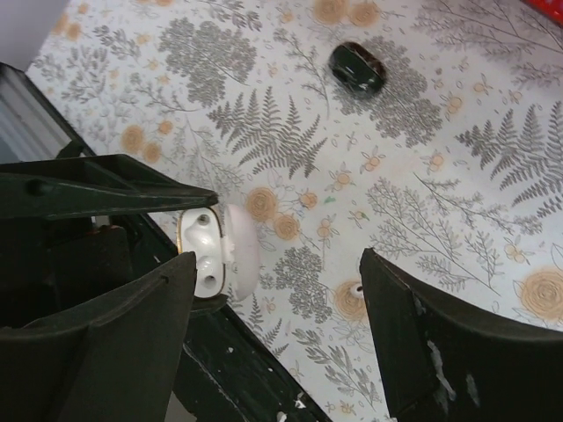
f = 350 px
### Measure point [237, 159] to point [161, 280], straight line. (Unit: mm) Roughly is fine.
About 320 mm

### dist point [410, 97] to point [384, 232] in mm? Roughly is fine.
About 142 mm

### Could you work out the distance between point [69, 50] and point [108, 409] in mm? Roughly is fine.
About 614 mm

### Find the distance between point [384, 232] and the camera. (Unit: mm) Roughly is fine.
About 352 mm

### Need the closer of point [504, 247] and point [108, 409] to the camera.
Point [108, 409]

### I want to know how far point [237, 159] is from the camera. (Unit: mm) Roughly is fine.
About 415 mm

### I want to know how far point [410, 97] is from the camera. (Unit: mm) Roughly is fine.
About 353 mm

